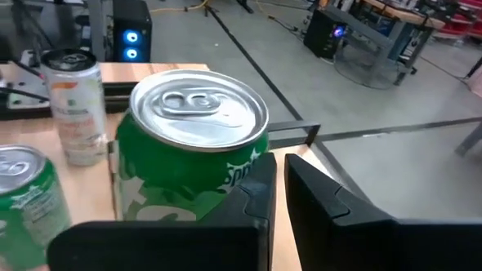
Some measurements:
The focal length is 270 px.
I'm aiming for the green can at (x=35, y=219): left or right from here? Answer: left
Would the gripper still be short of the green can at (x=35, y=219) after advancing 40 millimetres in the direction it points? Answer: yes
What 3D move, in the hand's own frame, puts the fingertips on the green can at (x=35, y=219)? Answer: left 209 millimetres; down 104 millimetres; forward 90 millimetres
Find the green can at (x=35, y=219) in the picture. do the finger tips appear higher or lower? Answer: higher
